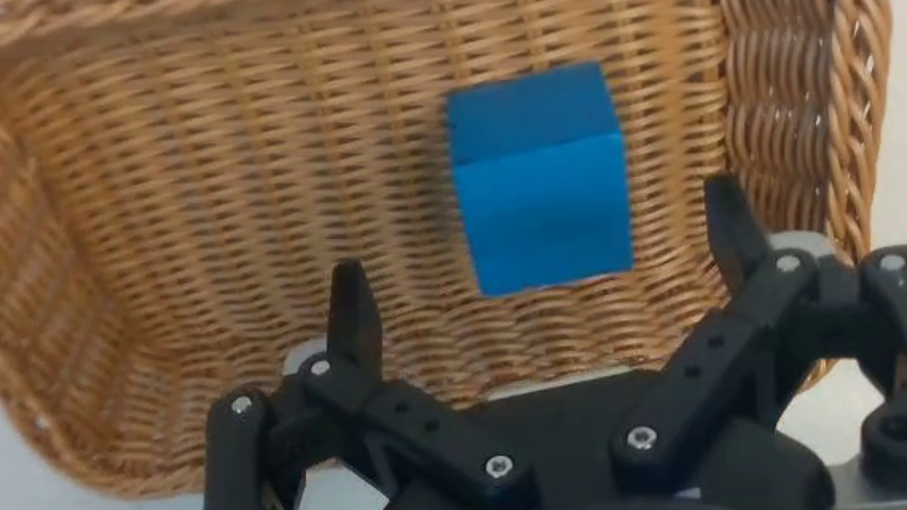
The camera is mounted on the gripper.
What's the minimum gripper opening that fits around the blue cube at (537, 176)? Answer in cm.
To grasp the blue cube at (537, 176), the gripper must open about 5.1 centimeters.
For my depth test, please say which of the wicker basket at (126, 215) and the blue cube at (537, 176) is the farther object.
From the camera's viewpoint, the farther of the wicker basket at (126, 215) and the blue cube at (537, 176) is the wicker basket.
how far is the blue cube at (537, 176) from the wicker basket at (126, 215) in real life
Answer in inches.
The 3D distance between the wicker basket at (126, 215) and the blue cube at (537, 176) comes to 6.2 inches.
